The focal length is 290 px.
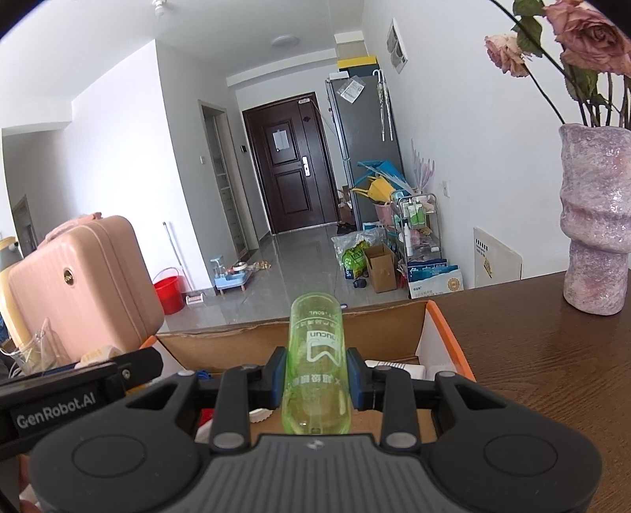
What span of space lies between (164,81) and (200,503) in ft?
10.204

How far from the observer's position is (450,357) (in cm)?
20.3

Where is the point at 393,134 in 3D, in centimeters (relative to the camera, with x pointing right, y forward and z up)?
(72.7, 244.0, 141.4)

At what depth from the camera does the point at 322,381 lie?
0.372 ft

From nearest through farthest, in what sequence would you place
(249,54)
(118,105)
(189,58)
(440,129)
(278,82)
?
(440,129), (118,105), (189,58), (249,54), (278,82)

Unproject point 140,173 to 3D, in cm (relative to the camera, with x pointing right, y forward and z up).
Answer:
(-168.5, 229.4, 107.1)

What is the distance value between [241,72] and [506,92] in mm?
4138

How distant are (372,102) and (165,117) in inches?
75.07

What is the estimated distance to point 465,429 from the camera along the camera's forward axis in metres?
0.055

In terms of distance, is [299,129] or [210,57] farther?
[299,129]

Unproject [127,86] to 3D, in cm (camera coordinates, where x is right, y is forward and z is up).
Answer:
(-184.2, 192.1, 194.4)

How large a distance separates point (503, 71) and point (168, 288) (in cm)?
291.4

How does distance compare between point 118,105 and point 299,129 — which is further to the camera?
point 299,129

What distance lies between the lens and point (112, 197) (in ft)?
7.878

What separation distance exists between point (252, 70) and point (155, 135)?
7.308ft

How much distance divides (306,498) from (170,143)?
2.827m

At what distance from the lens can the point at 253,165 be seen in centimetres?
425.3

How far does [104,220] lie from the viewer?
1.203 ft

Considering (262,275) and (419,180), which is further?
(262,275)

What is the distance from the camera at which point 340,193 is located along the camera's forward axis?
165.02 inches

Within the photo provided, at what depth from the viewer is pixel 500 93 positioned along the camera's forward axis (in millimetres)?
648

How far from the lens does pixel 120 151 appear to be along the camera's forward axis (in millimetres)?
2201

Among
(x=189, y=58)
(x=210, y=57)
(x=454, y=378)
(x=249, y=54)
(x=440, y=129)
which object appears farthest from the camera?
(x=249, y=54)
